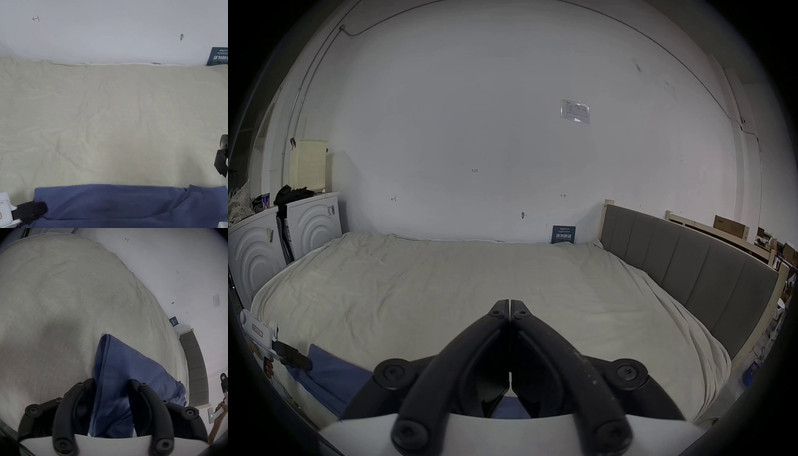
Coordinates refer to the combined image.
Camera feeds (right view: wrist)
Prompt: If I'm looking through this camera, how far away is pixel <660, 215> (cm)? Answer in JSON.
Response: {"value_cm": 121.6}

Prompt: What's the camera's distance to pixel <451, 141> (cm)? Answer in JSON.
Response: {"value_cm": 99.2}

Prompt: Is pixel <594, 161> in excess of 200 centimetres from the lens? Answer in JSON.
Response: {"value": false}

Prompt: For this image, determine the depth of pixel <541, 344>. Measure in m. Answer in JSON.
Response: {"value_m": 0.061}

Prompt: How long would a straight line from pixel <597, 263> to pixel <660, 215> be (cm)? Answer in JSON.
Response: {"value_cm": 109.4}

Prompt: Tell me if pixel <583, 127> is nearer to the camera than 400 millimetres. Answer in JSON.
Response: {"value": false}

